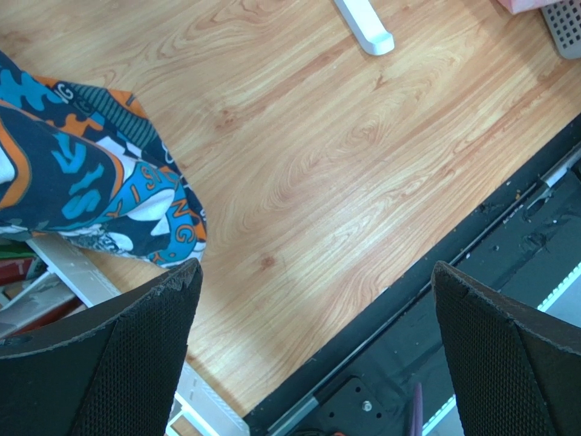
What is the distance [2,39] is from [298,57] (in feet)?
1.024

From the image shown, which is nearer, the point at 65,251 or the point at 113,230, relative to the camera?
the point at 113,230

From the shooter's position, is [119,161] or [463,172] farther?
[463,172]

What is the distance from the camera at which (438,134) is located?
0.496 m

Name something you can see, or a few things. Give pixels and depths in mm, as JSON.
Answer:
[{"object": "hanging cartoon-print garment", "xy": [34, 173], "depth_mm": 213}]

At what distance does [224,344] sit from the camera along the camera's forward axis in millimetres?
436

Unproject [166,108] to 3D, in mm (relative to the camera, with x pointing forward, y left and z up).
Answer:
(448, 137, 122)

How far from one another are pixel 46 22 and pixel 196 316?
13.93 inches

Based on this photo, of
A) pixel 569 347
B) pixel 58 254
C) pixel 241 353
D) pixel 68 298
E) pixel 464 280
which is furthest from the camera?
pixel 241 353

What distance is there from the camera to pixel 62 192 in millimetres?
237

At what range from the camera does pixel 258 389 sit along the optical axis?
0.438m

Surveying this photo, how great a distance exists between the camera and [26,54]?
0.430 meters

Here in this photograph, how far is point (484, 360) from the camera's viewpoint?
0.098m

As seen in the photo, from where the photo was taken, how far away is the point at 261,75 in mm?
467

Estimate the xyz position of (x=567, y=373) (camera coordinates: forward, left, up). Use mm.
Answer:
(64, -48, -27)

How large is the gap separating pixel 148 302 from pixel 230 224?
0.344 metres

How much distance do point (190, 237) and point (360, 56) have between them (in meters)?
0.303

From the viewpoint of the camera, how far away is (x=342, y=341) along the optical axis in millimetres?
458
